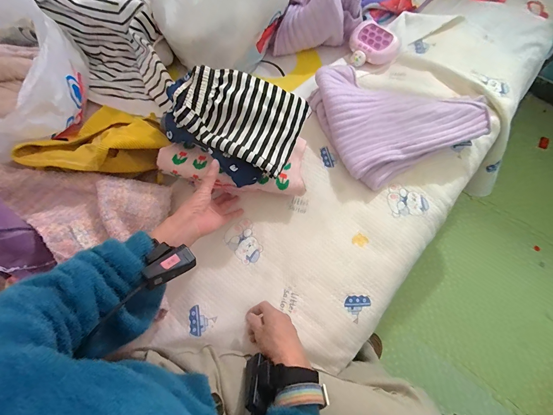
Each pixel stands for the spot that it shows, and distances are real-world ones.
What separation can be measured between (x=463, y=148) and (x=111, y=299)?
69.7 centimetres

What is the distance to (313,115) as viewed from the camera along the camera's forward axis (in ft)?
2.112

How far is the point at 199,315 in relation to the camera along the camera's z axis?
0.515 m

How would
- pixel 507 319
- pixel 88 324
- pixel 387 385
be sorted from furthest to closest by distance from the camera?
1. pixel 507 319
2. pixel 387 385
3. pixel 88 324

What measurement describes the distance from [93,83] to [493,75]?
940 mm

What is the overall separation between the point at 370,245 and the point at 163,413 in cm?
44.4

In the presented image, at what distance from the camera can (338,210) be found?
1.893 ft

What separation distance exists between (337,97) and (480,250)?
0.805 m

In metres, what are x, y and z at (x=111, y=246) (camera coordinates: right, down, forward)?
(-0.217, 0.051, 0.378)

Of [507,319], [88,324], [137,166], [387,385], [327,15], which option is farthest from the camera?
[507,319]

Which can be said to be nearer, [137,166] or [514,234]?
[137,166]

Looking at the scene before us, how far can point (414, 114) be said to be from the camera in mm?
590

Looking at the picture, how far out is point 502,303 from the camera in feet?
3.200

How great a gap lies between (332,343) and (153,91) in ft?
2.137

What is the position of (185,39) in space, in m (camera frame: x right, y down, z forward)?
(-0.182, -0.335, 0.571)

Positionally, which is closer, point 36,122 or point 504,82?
point 36,122

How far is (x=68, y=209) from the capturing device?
47.5 centimetres

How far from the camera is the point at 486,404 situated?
2.907ft

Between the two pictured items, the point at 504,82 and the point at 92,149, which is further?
the point at 504,82

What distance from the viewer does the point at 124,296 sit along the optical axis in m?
0.357

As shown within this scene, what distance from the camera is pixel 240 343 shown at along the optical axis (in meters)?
0.506

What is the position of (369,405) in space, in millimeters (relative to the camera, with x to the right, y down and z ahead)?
(120, 256, 381)

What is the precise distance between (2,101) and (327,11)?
66.0 cm
